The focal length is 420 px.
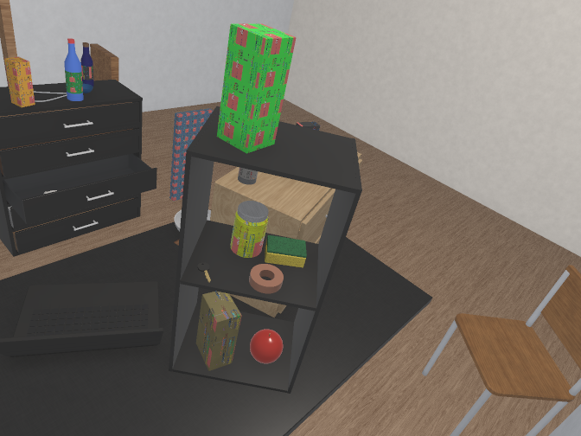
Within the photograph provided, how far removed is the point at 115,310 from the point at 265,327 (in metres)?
0.392

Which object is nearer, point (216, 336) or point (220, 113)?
point (220, 113)

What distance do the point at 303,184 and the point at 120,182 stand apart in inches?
62.10

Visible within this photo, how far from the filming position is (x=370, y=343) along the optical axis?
1198mm

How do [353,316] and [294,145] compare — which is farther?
[353,316]

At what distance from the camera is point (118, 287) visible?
3.819 feet

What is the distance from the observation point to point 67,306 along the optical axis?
108.0cm

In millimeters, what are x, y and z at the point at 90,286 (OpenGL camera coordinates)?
(-536, -184, -1147)

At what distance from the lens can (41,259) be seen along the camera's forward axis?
7.929 feet

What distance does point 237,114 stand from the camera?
0.702 metres

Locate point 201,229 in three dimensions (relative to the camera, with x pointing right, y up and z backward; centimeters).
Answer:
(-20.3, -2.6, -96.5)

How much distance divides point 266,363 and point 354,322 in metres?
0.321

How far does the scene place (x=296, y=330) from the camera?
43.69 inches

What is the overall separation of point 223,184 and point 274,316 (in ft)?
1.322

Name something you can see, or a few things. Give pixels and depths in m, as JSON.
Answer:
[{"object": "box", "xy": [218, 329], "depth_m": 0.935}, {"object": "jar", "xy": [249, 228], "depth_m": 0.887}]

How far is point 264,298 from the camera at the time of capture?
2.793ft

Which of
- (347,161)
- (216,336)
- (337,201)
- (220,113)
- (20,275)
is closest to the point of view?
(220,113)

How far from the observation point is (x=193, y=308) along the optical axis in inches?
44.55
